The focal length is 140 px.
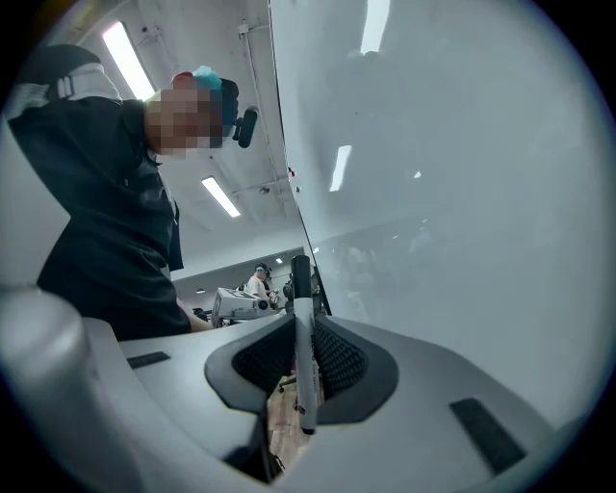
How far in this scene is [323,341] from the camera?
9.0 cm

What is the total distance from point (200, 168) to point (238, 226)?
2.033m

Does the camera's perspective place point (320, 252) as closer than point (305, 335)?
No

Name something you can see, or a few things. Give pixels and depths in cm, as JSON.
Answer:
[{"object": "whiteboard marker", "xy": [302, 358], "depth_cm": 9.7}]

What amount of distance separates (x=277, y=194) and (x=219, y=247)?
85.11 inches

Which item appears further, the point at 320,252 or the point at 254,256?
the point at 254,256

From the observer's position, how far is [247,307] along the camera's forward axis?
0.725ft

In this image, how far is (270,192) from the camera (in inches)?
111.10

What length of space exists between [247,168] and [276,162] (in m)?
0.487

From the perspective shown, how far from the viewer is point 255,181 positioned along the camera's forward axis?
2431 millimetres

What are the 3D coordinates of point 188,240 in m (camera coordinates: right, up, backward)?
(-3.329, 0.117, -3.346)

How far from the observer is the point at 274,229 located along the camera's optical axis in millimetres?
3803

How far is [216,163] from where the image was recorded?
183.2 cm

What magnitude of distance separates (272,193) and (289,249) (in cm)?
150.8

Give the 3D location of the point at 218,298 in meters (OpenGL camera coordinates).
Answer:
(-0.150, -0.089, -0.212)

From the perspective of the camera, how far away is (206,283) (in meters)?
3.597

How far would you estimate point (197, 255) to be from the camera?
339.0cm

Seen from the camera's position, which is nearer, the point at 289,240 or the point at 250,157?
the point at 250,157
